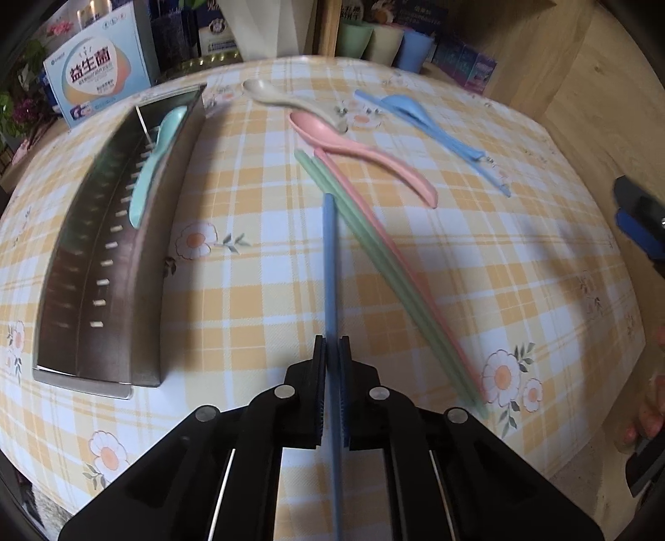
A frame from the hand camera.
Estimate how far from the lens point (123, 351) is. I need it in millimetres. 83 mm
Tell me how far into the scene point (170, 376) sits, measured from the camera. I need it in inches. 4.6 in
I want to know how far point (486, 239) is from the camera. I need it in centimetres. 18.4 cm
